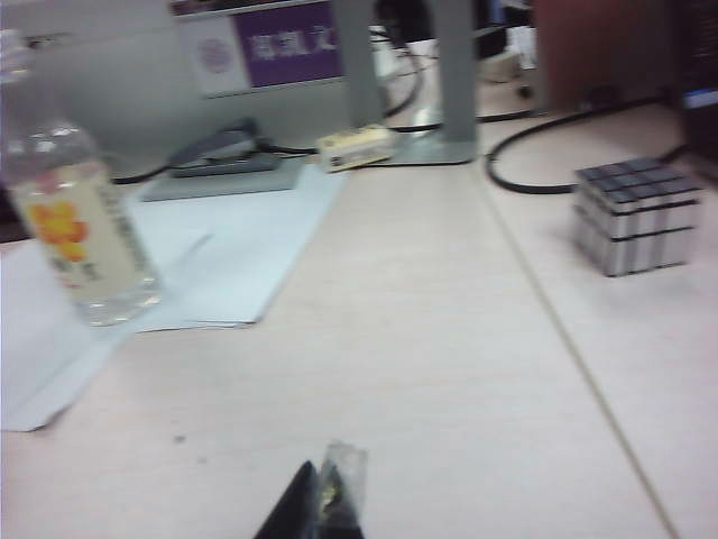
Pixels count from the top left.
so is the bottle at (x=56, y=179) left of the tool tip or what
Format: JSON -> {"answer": true}
Give me the depth of the bottle at (x=56, y=179). (in millimeters) Format: JSON -> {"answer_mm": 330}
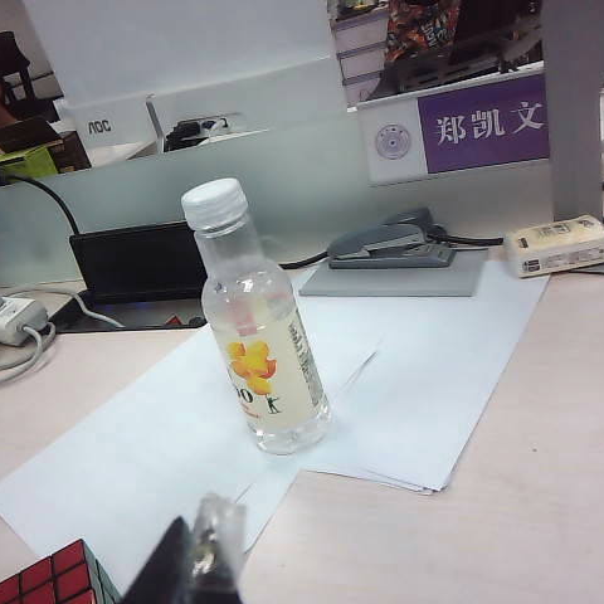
Give me the depth of the bottle at (x=249, y=301). (in millimeters) Format: JSON -> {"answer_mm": 373}
